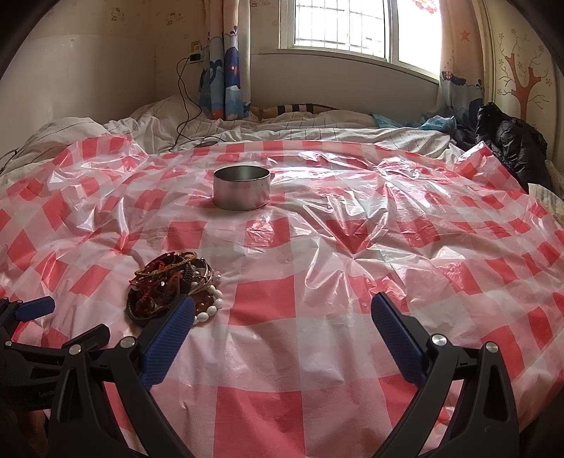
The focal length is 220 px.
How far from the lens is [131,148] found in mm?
534

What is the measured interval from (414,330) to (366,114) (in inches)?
46.21

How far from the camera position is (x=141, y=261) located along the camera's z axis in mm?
230

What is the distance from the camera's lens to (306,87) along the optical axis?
957 mm

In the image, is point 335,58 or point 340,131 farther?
point 335,58

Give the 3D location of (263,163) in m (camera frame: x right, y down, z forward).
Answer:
(-0.046, -0.174, 0.497)

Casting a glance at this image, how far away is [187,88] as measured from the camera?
0.892m

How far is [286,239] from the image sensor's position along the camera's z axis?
0.255 metres

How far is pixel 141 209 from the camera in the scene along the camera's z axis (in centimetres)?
32.8

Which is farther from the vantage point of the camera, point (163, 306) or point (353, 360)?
point (163, 306)

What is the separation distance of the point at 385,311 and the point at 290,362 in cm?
7.8

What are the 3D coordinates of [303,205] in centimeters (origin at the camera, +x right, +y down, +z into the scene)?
(3.1, -4.6, 31.8)

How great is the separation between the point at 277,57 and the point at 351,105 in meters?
0.487

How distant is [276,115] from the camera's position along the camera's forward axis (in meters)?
0.957

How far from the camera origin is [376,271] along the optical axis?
21.8 centimetres

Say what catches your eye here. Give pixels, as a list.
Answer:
- window [352,25]
- black cable [188,105]

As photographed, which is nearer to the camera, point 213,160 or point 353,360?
point 353,360

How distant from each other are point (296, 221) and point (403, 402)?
240 millimetres
